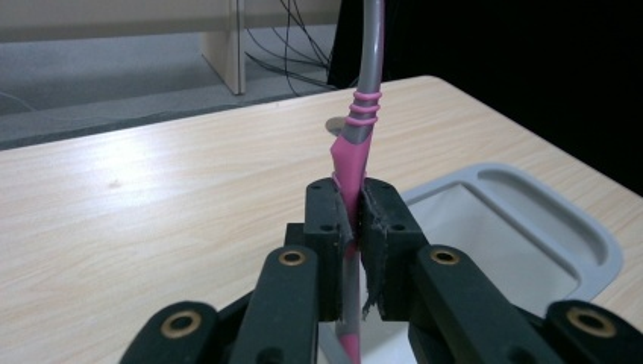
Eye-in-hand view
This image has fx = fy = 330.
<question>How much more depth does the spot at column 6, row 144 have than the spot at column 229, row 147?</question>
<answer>82.0 cm.</answer>
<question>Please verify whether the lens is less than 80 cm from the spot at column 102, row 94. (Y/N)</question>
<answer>N.</answer>
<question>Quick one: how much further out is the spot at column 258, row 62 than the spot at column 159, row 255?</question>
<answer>165.5 cm.</answer>
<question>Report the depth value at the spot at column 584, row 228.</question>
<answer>15.8 cm.</answer>
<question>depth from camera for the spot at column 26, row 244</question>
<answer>23.1 cm.</answer>
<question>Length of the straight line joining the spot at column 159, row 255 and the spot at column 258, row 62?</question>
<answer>183.1 cm.</answer>
